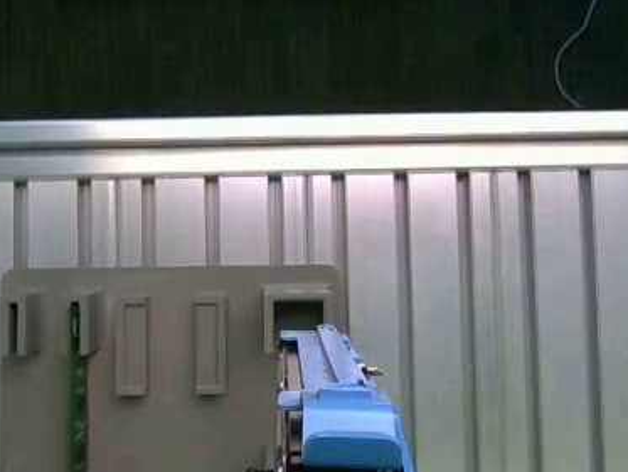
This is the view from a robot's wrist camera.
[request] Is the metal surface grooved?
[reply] Yes, the metal surface has long parallel grooves running along it.
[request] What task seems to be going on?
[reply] A blue part seems to be being placed into or taken out of a slot on a fixture.
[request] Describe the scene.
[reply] A grey-brown plate with raised slots and rectangular frames sits on a silvery, grooved metal surface. A blue object is at the slot on the plate's right side, and a thin green strip is in a slot toward the left. Beyond the metal edge the background is dark, with a thin pale cable at the upper right.
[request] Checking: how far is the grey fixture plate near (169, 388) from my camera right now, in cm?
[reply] about 40.3 cm
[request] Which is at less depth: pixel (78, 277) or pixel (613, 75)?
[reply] pixel (78, 277)
